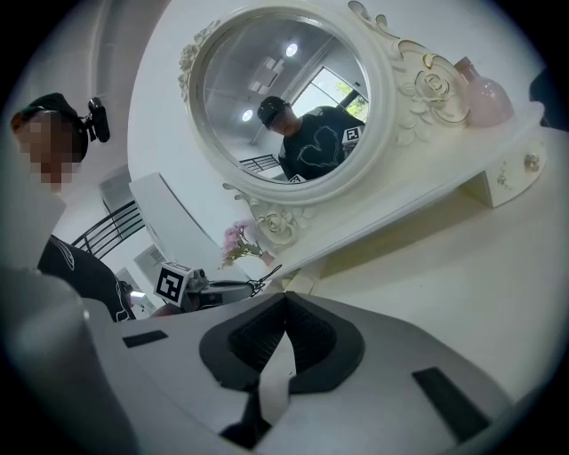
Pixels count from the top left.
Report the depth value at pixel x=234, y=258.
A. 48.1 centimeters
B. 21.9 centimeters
A
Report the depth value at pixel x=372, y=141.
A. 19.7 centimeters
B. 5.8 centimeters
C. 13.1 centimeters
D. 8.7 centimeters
A
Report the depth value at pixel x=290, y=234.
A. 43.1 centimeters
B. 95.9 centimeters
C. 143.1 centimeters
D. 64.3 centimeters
A
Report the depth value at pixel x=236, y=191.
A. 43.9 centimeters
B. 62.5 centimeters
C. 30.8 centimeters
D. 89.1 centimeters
A
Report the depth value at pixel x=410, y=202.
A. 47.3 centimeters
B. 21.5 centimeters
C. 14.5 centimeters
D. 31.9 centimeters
C
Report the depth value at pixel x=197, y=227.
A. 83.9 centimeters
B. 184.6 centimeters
A
